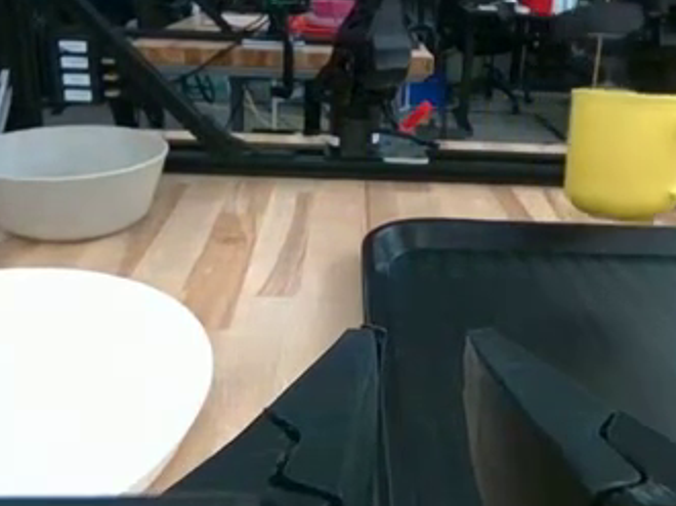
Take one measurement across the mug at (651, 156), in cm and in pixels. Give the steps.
True size ≈ 8.5 cm
Edges: (647, 217), (656, 94)
Size in the image = √((656 - 647)² + (217 - 94)²) = 123 px
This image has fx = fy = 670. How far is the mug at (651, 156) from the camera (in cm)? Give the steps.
Distance = focal length · true size / size in the image = 670 · 8.5 / 123 = 46.3 cm
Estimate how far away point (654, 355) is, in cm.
42.8
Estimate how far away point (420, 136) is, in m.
0.784
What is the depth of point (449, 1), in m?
3.792
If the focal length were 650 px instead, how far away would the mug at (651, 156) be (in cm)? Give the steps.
Distance = focal length · true size / size in the image = 650 · 8.5 / 123 = 44.9 cm
